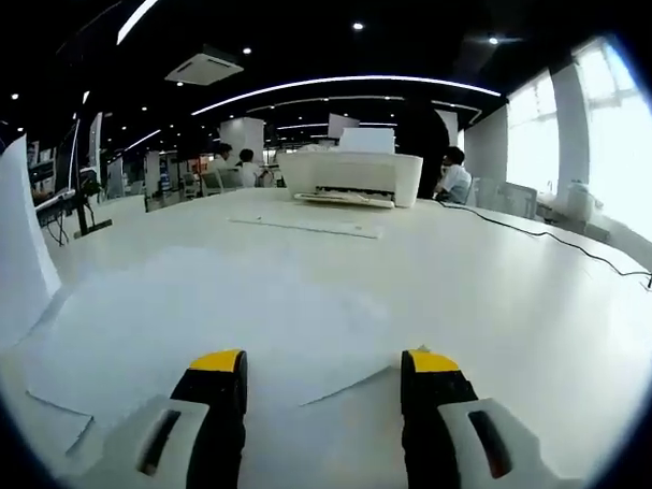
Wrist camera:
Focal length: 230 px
Pixel (x=320, y=129) is farther from the camera than the scattered papers located at (x=215, y=334) by 5.347 m.
A string stretched from pixel (x=390, y=374) to pixel (x=442, y=82) would measure 4.266 m.
From the viewpoint of this photo, pixel (x=390, y=374) is 0.105 m away.
Looking through the camera, pixel (x=322, y=306) is about 0.169 m away.
Pixel (x=263, y=386) sits 0.096 m from the camera.
Measured from the camera, pixel (x=144, y=250) is 0.273 m away.
